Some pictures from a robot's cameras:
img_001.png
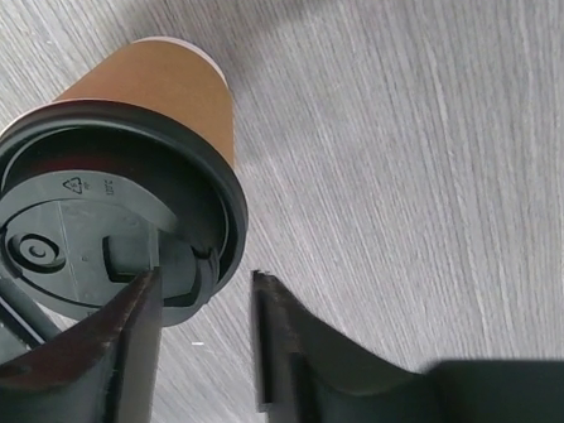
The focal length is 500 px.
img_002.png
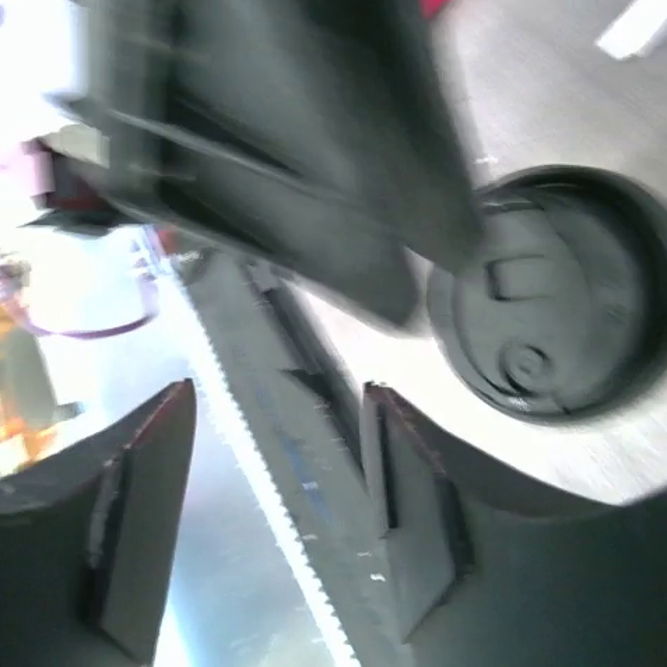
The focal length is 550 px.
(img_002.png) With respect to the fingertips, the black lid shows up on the right side of the frame.
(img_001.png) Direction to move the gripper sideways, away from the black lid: right.
